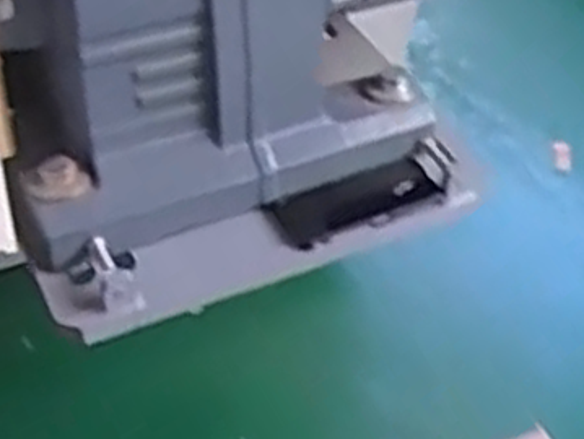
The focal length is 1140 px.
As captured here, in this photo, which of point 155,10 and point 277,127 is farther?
point 277,127

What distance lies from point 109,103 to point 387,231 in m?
0.307

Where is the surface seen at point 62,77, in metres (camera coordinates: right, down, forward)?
(-0.228, -0.142, 1.136)

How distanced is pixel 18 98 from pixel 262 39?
0.252 m

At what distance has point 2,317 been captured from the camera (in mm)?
1759

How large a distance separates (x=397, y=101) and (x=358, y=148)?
71mm

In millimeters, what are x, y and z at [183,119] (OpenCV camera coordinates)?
(-108, -99, 1125)

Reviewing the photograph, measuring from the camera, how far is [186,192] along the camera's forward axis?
1.141 metres

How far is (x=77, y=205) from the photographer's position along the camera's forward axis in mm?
1105

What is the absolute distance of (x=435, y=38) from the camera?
235.7cm

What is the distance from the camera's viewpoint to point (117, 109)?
43.17 inches

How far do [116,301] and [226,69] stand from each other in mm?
244

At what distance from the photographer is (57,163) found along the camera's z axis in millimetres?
1096

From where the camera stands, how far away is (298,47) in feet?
3.837

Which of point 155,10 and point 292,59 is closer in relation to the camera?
point 155,10

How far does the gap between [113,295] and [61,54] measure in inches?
9.68

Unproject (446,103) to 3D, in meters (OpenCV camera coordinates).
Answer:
(0.312, -0.235, 2.277)

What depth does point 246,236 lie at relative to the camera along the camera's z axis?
1127 mm

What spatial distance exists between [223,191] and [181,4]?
0.207m

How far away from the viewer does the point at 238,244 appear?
3.697 ft
